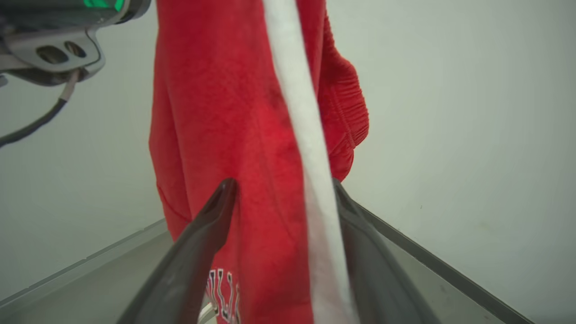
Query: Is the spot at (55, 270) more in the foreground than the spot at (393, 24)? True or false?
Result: False
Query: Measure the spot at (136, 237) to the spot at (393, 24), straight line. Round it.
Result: 93 cm
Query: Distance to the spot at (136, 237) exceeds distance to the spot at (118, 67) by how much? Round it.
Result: 22 cm
